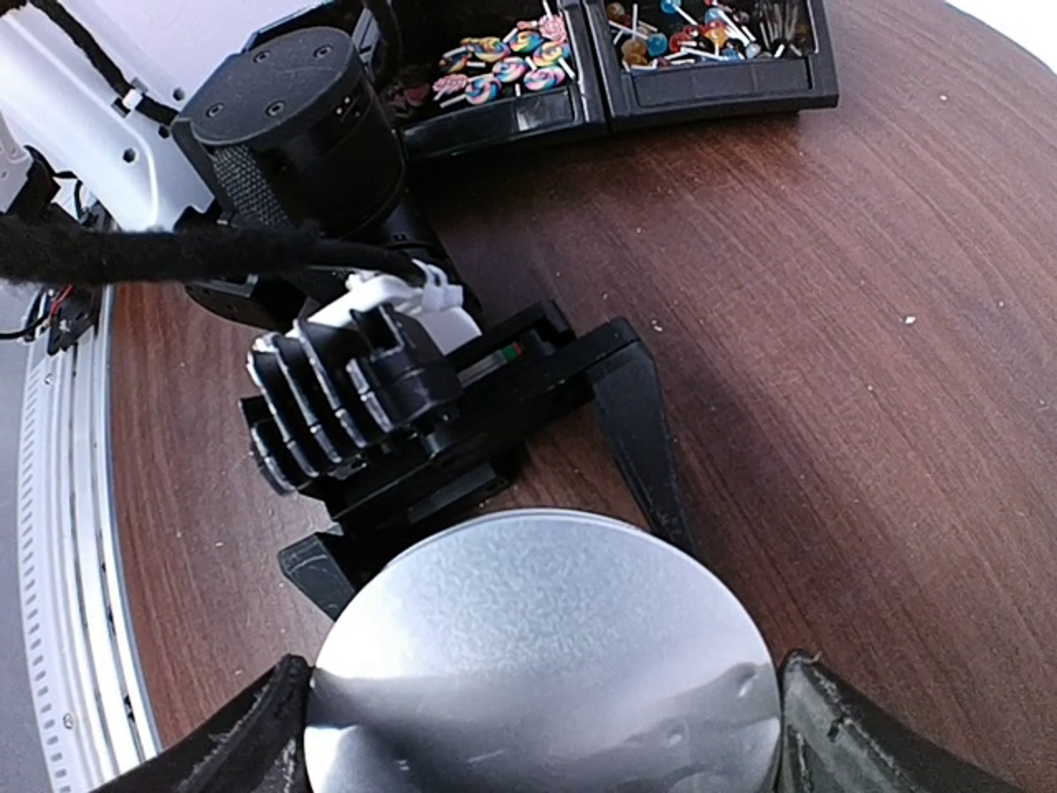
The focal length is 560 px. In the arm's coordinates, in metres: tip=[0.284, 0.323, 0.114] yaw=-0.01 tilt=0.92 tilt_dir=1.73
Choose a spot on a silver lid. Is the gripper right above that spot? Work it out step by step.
Silver lid: pixel (549, 651)
Where the gripper would land: (545, 693)
Offset right in the picture: about 0.005 m
Offset up in the picture: about 0.007 m
Picture right, in the arm's axes = (cos(yaw), sin(yaw)) = (cos(-0.01), sin(-0.01)) = (1.000, -0.010)
Picture up, in the arm's axes = (-sin(yaw), cos(yaw)) = (0.010, 1.000)
Move = offset right * picture right + offset up * picture up = 0.005 * (1.000, -0.010) + 0.007 * (0.010, 1.000) = (0.005, 0.007) m
New position = tip + move = (0.284, 0.323) + (0.005, 0.007) = (0.289, 0.330) m
Distance to move = sqrt(0.005^2 + 0.007^2) = 0.009 m
Lined up (within 0.02 m)? 0.009 < 0.02, so yes
